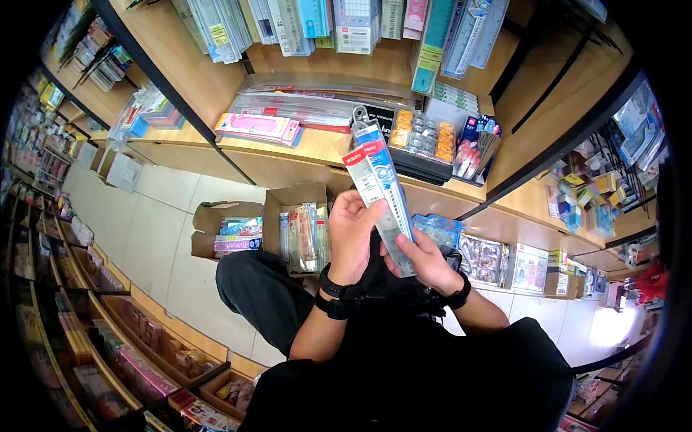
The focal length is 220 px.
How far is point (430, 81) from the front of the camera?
0.407 meters

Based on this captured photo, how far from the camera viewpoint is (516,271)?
2.562 ft

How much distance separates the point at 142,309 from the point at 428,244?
1470mm

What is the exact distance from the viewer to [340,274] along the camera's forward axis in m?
0.299

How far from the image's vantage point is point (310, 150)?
0.614m

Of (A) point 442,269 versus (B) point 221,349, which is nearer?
(A) point 442,269

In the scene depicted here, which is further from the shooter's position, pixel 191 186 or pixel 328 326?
pixel 191 186

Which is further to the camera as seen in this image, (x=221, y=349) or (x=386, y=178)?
(x=221, y=349)

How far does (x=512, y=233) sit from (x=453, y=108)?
0.775m

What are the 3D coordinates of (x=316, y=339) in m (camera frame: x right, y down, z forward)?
(-0.032, 0.208, 0.323)

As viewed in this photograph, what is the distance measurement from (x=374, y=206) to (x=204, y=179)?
111.5cm

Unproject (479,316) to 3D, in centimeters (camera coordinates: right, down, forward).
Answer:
(25.1, 17.9, 29.8)

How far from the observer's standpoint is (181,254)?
0.966 m

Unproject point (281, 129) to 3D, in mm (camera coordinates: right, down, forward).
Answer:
(-150, -230, 567)

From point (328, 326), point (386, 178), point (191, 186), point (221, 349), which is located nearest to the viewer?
point (386, 178)

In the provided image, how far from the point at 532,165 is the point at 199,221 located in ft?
3.753

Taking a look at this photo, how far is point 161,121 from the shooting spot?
0.619m

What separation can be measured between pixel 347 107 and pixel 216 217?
75.2 cm

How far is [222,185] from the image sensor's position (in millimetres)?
1069

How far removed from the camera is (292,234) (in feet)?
3.056

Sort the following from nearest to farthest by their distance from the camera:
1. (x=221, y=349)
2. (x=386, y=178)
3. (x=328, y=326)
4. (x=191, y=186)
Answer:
(x=386, y=178), (x=328, y=326), (x=221, y=349), (x=191, y=186)

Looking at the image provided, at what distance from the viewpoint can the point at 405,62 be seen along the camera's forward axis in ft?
1.725

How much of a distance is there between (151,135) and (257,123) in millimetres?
620
